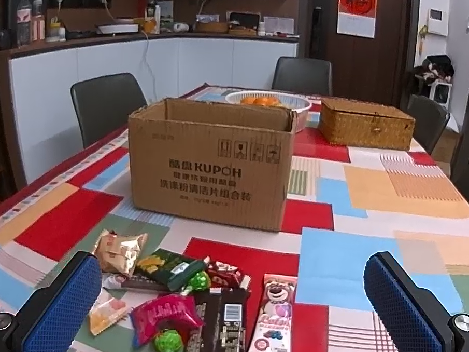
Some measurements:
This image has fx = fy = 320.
[request] If every pixel's y were replaced by height minus y, which side would the woven basket at (x=347, y=122) land on, right or left?
[reply] right
[request] If fog creeps into the image from the bottom edge, which of the green lollipop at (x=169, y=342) or the green packet at (x=169, y=268) is swallowed first?
[reply] the green lollipop
